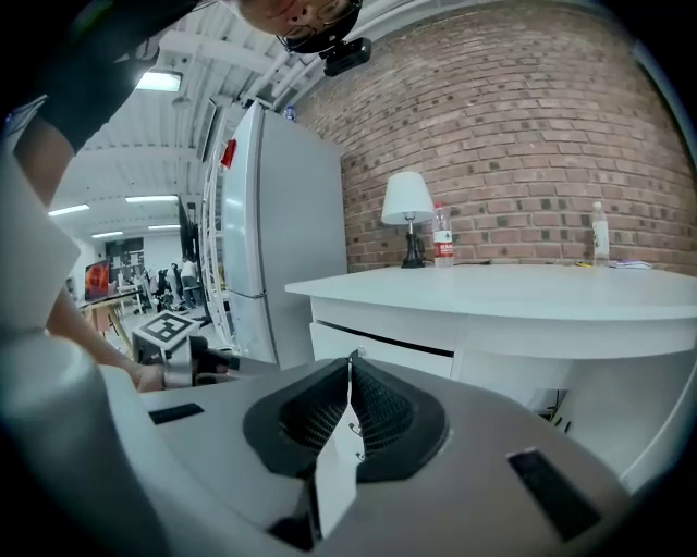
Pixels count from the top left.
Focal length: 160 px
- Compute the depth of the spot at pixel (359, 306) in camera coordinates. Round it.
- 0.29 m
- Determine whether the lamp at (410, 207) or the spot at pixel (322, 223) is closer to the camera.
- the lamp at (410, 207)
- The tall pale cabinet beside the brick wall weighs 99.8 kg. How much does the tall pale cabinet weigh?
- 99.8 kg
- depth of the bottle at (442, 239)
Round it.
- 0.50 m
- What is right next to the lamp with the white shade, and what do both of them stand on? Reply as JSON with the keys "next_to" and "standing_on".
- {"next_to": "bottle with a red label", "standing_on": "white desk"}
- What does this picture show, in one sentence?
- A fisheye view past a gripper's dark jaws shows a white desk with a lamp and bottles against a brick wall, a tall pale fridge-like cabinet, and a person leaning in from the left.
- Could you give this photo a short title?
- Gripper in a Brick-Walled Workspace
